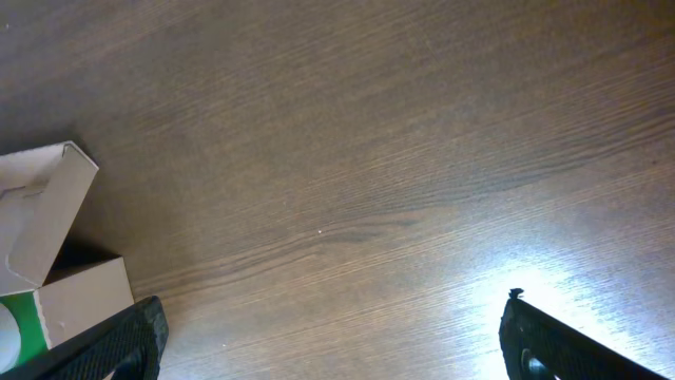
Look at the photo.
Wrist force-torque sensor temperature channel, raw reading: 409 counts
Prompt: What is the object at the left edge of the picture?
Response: An open cardboard box

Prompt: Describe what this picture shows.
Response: A mostly empty brown wood-grain surface with an open cardboard box, partly cut off, at the left edge, two dark gripper fingers at the bottom, and a bright reflection at the lower right.

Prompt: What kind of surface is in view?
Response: A brown wood-grain surface

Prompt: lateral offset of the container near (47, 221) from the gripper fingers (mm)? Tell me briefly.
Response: About 259 millimetres to the left.

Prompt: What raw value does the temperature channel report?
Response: 409 counts

